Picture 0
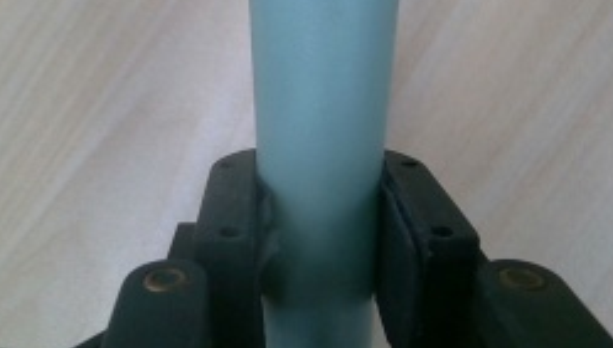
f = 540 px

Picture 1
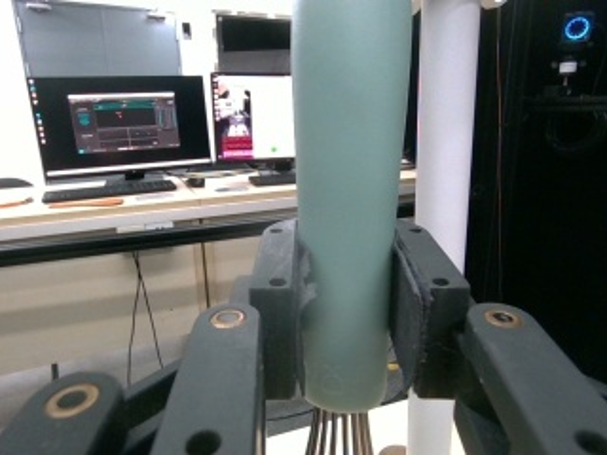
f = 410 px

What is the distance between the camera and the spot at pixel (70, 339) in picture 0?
17.2 cm
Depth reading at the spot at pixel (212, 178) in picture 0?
9.4 cm
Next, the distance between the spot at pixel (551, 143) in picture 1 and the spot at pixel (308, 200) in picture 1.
151.8 cm
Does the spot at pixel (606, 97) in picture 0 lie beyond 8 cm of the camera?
Yes
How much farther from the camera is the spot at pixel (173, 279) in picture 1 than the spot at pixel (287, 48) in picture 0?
141.7 cm
